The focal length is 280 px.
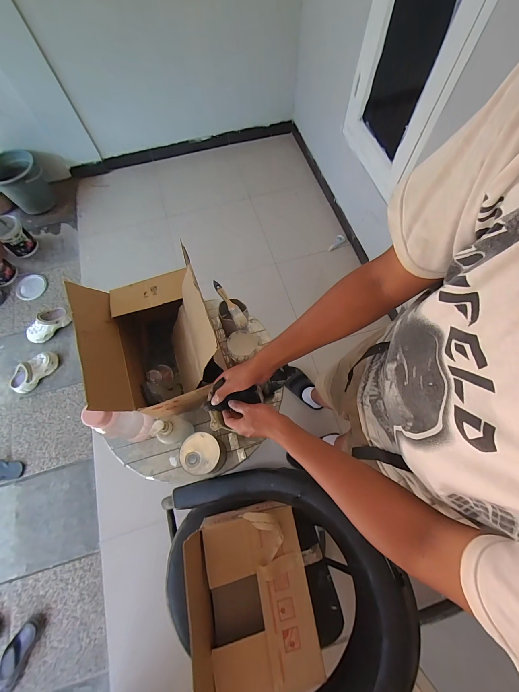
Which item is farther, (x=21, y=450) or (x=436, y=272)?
(x=21, y=450)

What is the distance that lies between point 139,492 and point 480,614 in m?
1.433

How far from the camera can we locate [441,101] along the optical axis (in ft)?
3.356

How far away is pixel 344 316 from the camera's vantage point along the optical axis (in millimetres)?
448

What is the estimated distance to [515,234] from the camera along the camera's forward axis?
189mm

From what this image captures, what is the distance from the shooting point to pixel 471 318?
23.5cm

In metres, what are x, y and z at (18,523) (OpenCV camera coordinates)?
(-1.141, 0.838, 1.347)

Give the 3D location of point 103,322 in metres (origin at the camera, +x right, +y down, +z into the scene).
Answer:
(-0.397, -0.060, 0.724)

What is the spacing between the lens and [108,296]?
779mm

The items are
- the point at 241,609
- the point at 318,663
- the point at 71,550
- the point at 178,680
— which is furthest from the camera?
the point at 71,550

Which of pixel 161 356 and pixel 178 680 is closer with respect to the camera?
pixel 161 356

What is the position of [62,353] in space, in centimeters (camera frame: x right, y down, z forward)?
(-116.7, 4.4, 169.1)

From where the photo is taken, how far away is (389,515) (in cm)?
36.7

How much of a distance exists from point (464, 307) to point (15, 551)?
6.414 ft

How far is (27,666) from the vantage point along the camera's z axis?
117.3 cm

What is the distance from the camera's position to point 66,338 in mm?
1734

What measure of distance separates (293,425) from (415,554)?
247mm

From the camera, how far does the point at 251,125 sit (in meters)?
2.267

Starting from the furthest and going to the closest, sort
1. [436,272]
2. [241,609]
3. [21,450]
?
1. [21,450]
2. [241,609]
3. [436,272]

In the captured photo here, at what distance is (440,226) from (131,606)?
1.729 meters

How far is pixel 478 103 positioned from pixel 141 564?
7.526 ft

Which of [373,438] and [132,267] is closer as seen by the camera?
[373,438]

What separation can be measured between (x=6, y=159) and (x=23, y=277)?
0.790 m
